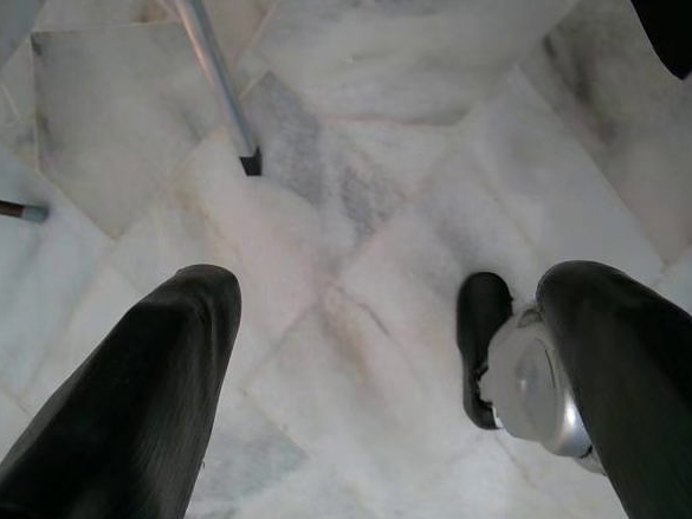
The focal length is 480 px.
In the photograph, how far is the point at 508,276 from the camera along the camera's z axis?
0.602 metres

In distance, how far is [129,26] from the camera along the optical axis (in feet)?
2.227

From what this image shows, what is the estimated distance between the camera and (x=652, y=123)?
577mm

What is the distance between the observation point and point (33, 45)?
0.707 meters

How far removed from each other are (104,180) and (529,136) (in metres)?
0.580

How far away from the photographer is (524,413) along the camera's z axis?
13.00 inches

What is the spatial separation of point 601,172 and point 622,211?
0.179 ft

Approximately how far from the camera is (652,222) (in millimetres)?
576

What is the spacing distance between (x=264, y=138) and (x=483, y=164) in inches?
11.39

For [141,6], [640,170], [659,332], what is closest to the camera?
[659,332]

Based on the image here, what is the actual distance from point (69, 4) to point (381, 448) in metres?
0.762

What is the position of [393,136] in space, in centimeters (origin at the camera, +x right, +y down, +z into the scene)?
(6.1, -15.9, 62.1)

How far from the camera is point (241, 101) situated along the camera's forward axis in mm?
650

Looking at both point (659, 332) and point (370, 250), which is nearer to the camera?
point (659, 332)

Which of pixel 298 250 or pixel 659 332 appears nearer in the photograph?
pixel 659 332

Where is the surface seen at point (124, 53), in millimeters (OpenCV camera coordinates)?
(-311, -290, 680)

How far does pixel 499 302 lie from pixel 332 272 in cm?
21.4

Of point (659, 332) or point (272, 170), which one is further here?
point (272, 170)

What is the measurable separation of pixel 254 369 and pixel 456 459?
288 mm

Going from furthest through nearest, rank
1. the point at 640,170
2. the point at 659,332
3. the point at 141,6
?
the point at 141,6 → the point at 640,170 → the point at 659,332

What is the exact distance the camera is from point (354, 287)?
63.1 cm

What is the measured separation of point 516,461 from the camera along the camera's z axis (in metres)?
0.604

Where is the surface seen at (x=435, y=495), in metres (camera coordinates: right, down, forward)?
(0.116, 0.307, 0.620)
